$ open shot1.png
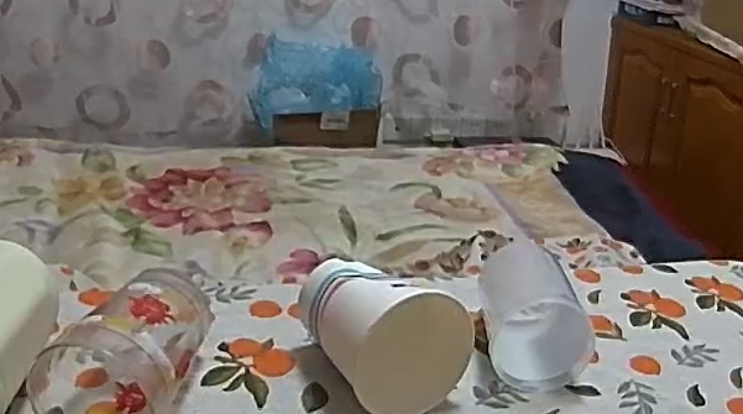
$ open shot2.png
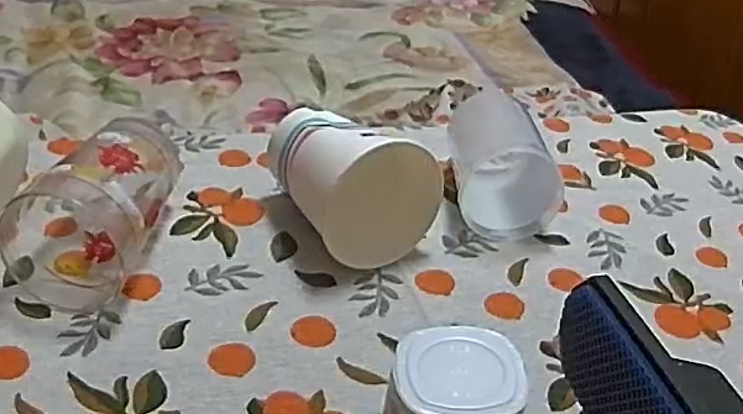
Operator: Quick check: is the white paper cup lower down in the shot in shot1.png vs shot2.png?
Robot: Yes
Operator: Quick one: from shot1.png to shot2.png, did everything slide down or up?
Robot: Up
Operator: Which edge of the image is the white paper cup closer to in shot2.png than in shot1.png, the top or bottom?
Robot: Top
